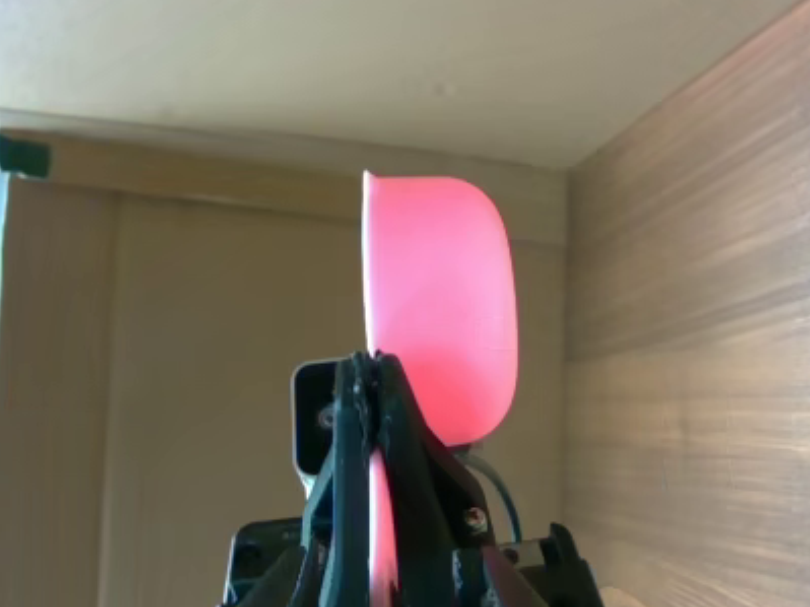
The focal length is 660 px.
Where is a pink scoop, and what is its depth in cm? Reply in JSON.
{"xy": [435, 246], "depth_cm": 14.6}
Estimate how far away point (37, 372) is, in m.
0.81
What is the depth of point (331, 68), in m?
0.67
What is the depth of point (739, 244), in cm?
60.1
